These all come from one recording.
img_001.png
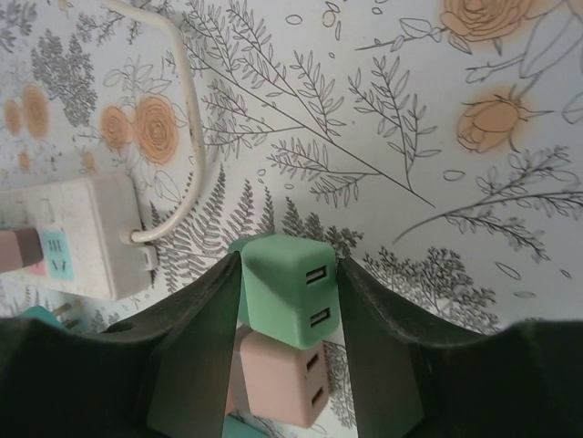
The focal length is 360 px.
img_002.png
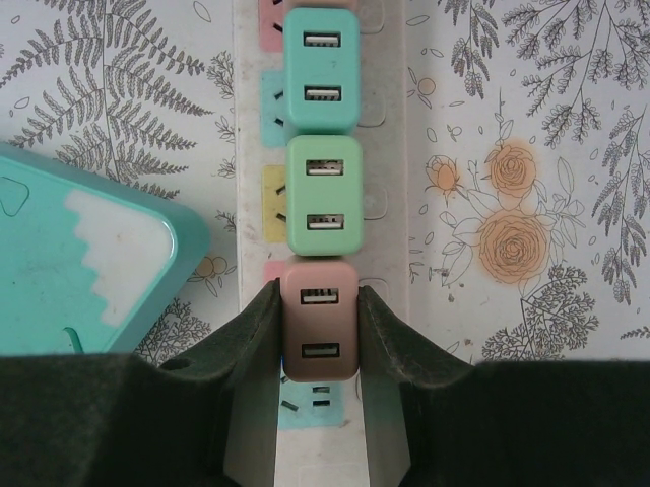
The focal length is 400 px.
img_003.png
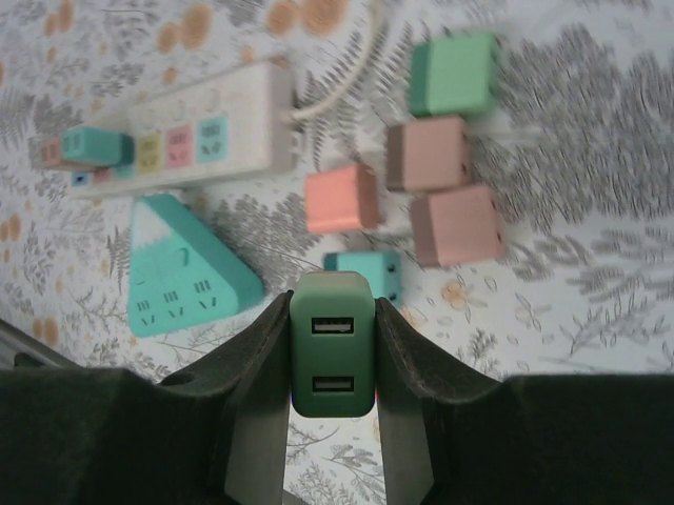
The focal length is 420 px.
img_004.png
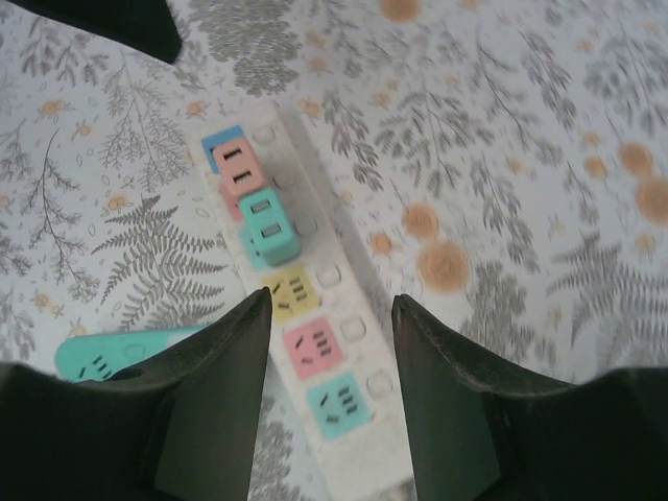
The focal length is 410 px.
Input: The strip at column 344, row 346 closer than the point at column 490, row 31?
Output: Yes.
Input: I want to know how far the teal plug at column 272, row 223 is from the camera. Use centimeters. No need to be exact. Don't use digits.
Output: Twenty-six centimetres.
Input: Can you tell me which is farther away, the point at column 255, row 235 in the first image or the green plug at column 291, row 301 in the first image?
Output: The point at column 255, row 235 in the first image.
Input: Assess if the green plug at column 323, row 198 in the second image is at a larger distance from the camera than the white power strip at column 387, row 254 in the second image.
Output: No.
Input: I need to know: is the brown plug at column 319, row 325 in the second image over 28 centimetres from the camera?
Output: No.
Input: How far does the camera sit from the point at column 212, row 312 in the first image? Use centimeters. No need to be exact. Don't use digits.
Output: Ten centimetres.
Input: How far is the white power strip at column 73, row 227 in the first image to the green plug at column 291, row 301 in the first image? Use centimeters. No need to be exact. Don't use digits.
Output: Seventeen centimetres.
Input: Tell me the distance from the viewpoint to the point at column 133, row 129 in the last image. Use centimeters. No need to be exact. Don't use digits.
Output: Thirty-six centimetres.
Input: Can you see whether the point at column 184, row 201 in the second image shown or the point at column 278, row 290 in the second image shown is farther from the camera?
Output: The point at column 184, row 201 in the second image shown.
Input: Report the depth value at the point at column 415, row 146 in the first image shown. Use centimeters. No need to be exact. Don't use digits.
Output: Fourteen centimetres.
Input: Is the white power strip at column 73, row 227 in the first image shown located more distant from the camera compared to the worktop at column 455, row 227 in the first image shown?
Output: Yes.
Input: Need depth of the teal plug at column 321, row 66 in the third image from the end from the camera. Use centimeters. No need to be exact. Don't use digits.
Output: Thirteen centimetres.
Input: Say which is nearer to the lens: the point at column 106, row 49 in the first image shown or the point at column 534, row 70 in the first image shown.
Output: The point at column 534, row 70 in the first image shown.
